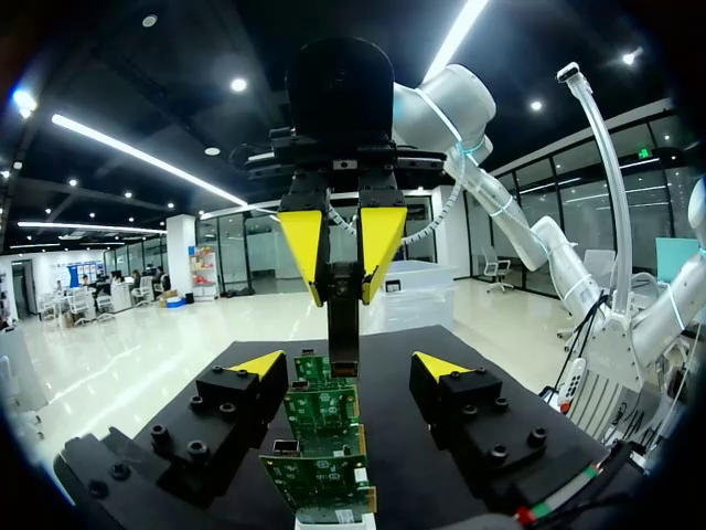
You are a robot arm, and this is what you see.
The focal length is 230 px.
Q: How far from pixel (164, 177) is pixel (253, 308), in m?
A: 3.19
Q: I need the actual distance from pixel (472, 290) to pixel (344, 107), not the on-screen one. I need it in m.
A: 5.07
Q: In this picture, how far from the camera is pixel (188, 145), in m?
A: 2.36
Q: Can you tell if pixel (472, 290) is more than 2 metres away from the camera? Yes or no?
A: Yes
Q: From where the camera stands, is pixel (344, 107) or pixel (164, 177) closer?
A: pixel (344, 107)
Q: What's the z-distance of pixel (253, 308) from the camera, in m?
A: 4.19
